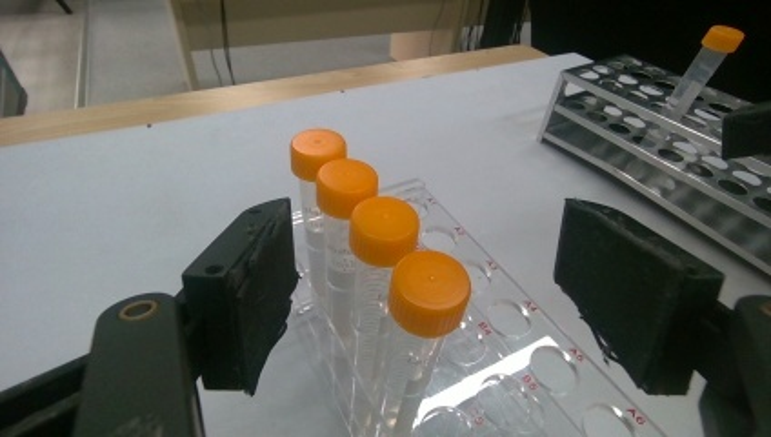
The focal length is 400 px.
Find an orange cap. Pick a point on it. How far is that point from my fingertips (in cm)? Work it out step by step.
Where the fingertips would meet: at (420, 225), depth ≈ 11.2 cm
Orange cap: at (430, 295), depth ≈ 9.8 cm
Ahead = object depth − fingertip depth = 9.8 − 11.2 = -1.4 cm
Right of the fingertips ≈ 0.1 cm
Down from the fingertips ≈ 1.7 cm
Straight-line distance = √(ahead² + right² + down²) = √((-1.4)² + 0.1² + 1.7²) = 2.2 cm
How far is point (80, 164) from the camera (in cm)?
31.5
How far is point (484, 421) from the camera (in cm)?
12.7
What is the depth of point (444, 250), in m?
0.184
